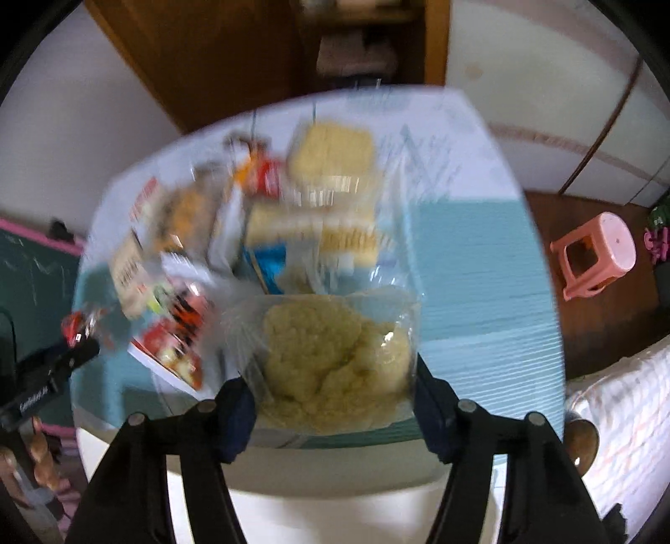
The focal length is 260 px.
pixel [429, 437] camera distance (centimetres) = 8
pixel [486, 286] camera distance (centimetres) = 19
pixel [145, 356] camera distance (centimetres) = 14
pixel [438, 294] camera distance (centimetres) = 20
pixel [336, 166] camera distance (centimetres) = 18
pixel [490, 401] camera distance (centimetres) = 17
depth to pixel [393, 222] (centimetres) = 23
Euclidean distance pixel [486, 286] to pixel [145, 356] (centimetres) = 27
